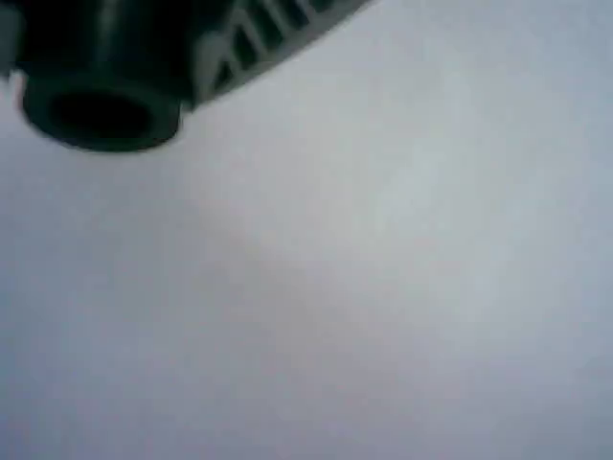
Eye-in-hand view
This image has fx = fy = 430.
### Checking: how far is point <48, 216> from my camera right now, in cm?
16.4 centimeters

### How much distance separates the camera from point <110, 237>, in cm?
16.6 centimeters

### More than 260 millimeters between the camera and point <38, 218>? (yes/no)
No

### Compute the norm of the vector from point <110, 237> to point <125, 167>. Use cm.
3.1 centimeters

